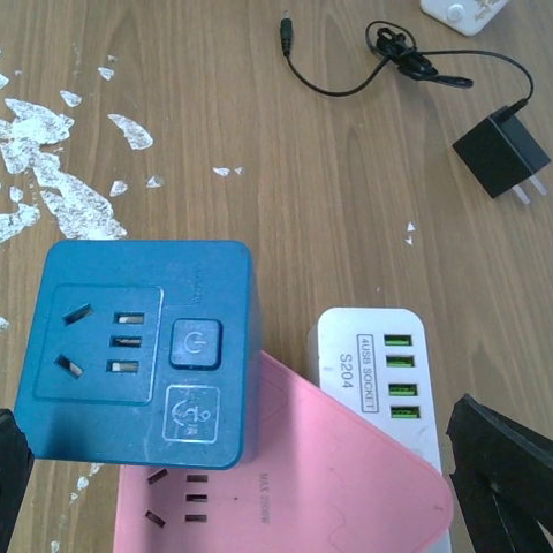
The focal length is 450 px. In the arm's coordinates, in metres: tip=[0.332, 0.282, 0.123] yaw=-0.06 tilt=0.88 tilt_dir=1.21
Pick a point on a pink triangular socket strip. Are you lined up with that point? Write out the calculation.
Pink triangular socket strip: at (328, 484)
Spot straight below the gripper: (224, 435)
Gap right in the picture ~ 0.051 m
Gap up in the picture ~ -0.014 m
Picture right, in the arm's axes = (cos(yaw), sin(yaw)) = (cos(-0.06), sin(-0.06)) = (0.998, -0.060)
Picture up, in the arm's axes = (-sin(yaw), cos(yaw)) = (0.060, 0.998)
Move = gap right * picture right + gap up * picture up = 0.051 * (0.998, -0.060) + (-0.014) * (0.060, 0.998) = (0.050, -0.017) m
Target = tip + move = (0.332, 0.282) + (0.050, -0.017) = (0.382, 0.265) m
Distance to move = sqrt(0.050**2 + (-0.017)**2) = 0.053 m
Lined up (within 0.02 m)? 0.053 >= 0.02, so no
